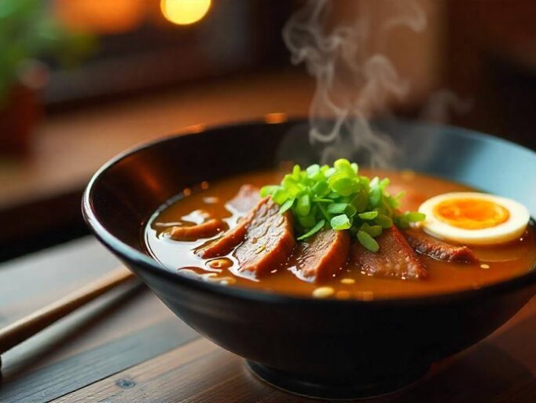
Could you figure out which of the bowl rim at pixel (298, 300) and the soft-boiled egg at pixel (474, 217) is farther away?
The soft-boiled egg lies farther out.
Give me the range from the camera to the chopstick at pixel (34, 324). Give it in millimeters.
498 millimeters from the camera.
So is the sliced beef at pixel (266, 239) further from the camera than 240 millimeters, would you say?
yep
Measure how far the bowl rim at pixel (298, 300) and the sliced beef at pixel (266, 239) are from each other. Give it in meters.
Looks like 0.106 meters.
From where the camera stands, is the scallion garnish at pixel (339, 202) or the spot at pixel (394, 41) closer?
The scallion garnish at pixel (339, 202) is nearer.
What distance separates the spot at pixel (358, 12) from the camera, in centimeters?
Close to 105.4 centimeters.
